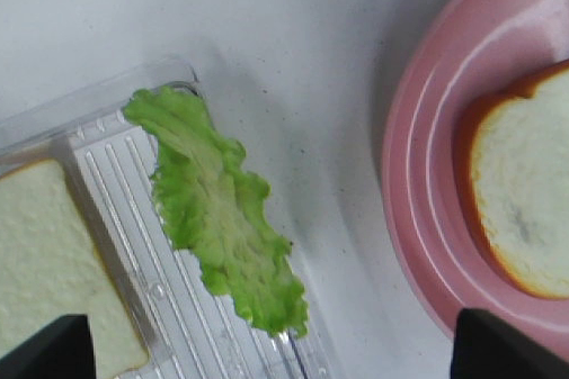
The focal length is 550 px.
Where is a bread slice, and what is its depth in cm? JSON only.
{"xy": [545, 147], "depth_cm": 23.8}
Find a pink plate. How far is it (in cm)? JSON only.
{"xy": [527, 15], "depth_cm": 24.6}
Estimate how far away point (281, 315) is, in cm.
21.9
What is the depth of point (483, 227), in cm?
24.4
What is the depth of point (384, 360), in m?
0.282
